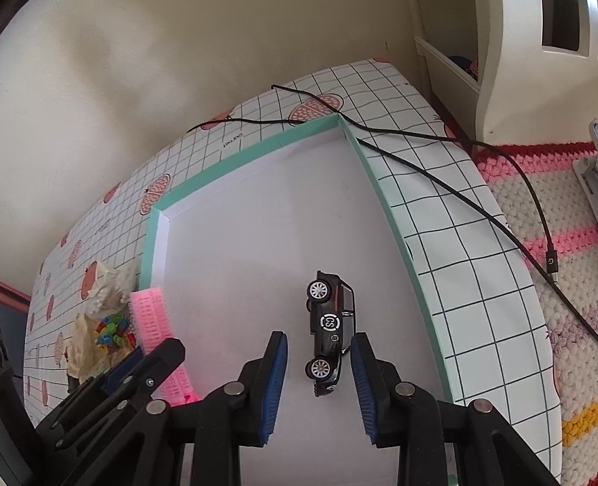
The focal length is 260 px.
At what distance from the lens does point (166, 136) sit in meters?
0.465

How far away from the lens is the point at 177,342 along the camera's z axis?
148 mm

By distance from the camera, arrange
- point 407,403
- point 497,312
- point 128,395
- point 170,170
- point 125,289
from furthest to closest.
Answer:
point 170,170 > point 125,289 > point 497,312 > point 128,395 > point 407,403

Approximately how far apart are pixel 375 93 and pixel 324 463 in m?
0.354

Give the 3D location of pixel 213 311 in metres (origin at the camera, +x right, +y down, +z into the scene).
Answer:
(-0.072, 0.055, 0.207)

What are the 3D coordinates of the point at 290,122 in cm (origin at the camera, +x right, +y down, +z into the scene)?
(-1.2, -14.3, 29.1)

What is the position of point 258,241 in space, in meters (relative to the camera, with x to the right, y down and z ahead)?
(-0.034, -0.001, 0.220)

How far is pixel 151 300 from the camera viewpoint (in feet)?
0.511

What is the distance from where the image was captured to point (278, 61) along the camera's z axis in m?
0.371

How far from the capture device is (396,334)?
147 millimetres

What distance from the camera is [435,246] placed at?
16.5cm

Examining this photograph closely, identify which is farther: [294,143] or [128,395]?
[294,143]

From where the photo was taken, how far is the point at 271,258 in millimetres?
208

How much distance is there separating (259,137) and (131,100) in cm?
32.0

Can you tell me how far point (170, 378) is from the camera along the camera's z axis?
0.511ft

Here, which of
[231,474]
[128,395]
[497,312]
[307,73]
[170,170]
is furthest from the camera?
[307,73]

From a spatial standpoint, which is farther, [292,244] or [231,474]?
[292,244]

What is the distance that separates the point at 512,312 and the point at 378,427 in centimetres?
13.1

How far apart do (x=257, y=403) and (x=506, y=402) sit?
0.150 metres

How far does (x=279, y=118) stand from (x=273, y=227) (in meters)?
0.169

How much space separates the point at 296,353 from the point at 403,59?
48.3 cm

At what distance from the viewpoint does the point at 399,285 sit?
16.0cm

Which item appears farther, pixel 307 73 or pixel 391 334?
pixel 307 73
